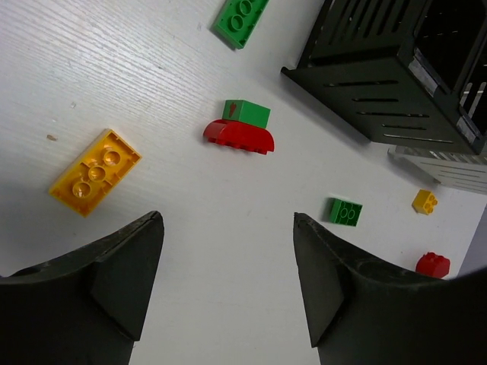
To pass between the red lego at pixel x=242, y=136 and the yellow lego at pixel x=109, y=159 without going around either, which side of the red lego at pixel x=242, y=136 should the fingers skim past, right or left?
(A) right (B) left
B
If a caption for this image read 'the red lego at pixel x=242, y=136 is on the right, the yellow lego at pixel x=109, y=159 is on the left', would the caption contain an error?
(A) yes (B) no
B
